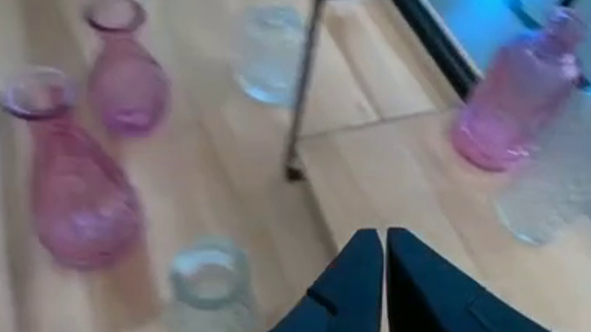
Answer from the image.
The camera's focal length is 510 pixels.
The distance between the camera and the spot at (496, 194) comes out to 38.2 cm.
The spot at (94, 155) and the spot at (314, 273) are 17.1 cm apart.
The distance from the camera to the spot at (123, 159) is 41.2 cm.
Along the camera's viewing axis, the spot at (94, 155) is 31.8 cm out.
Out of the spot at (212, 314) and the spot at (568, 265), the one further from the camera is the spot at (568, 265).
